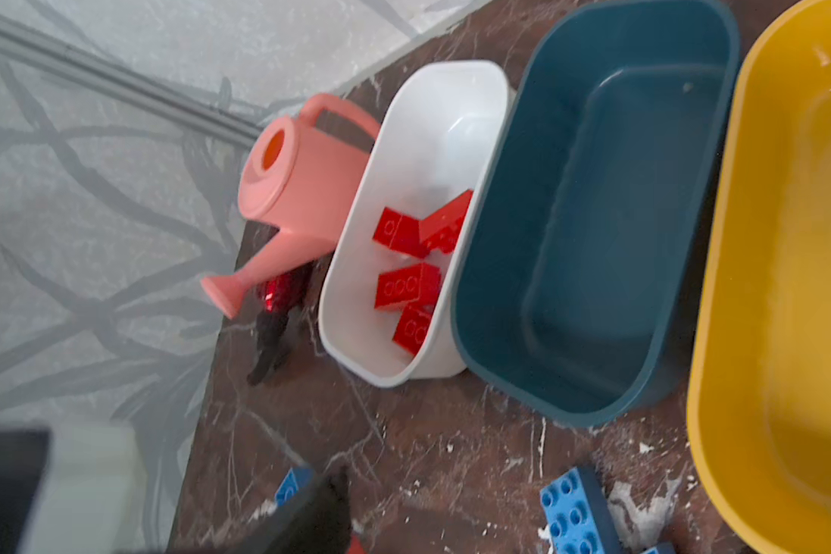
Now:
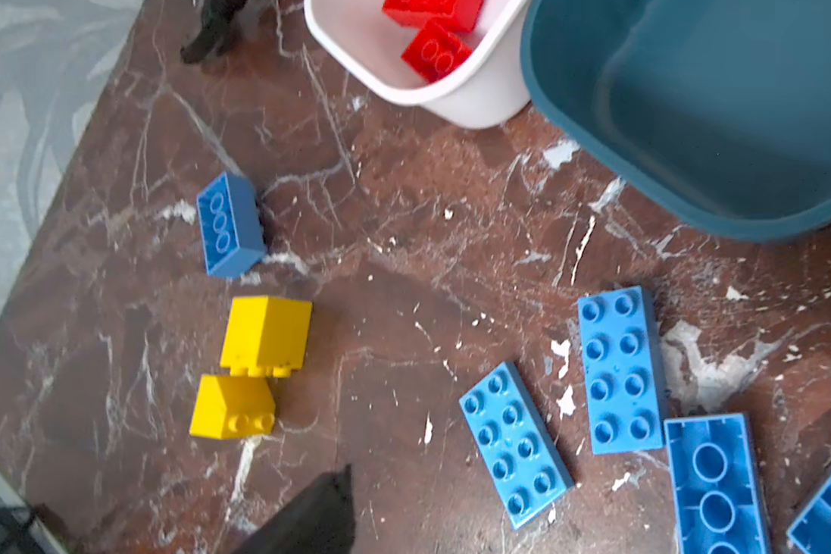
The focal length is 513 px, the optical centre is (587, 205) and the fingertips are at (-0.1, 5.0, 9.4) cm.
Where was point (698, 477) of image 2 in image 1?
out of view
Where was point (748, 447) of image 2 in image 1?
out of view
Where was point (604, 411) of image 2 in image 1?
out of view
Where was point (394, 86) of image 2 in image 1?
[382, 374]
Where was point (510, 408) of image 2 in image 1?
out of view
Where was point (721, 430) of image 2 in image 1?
out of view
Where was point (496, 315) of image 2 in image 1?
[497, 521]
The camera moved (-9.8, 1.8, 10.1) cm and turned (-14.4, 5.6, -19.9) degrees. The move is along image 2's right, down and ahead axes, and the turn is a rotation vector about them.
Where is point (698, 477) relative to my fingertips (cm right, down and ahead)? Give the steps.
Same point in image 1: out of view, so can't triangulate
Depth: about 20.9 cm
Right of the camera: about 4.5 cm
Down from the camera: about 10.4 cm
Offset = (right, down, depth) - fingertips = (4.5, 10.4, 20.9) - (-0.1, 5.0, 9.4) = (4.6, 5.4, 11.5) cm
Would the fingertips close on that exact spot? no
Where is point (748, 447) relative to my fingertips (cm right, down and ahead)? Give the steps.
Same point in image 1: out of view, so can't triangulate
Depth: about 19.5 cm
Right of the camera: about 6.1 cm
Down from the camera: about 8.6 cm
Offset = (right, down, depth) - fingertips = (6.1, 8.6, 19.5) - (-0.1, 5.0, 9.4) = (6.2, 3.6, 10.1) cm
Would the fingertips close on that exact spot? no
